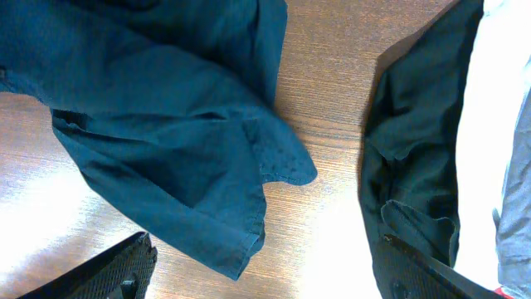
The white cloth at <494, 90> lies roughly 0.28 metres from the fingertips.
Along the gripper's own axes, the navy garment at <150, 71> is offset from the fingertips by 0.11 metres left, 0.03 metres up and 0.19 metres forward.
